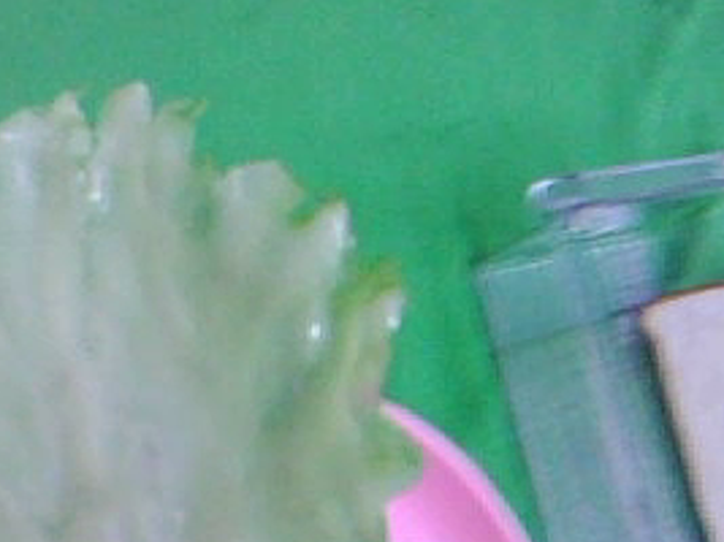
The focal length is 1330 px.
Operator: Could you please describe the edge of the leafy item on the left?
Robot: Jagged and ruffled.
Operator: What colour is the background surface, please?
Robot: Green.
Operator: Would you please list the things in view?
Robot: A pale leafy vegetable, part of a pink curved object, a clear plastic-looking object and part of a pale, flat object are in view on a green surface.
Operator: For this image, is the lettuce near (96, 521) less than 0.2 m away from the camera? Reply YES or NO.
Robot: YES.
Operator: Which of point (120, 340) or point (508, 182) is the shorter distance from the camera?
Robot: point (120, 340)
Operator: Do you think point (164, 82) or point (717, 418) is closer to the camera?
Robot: point (164, 82)
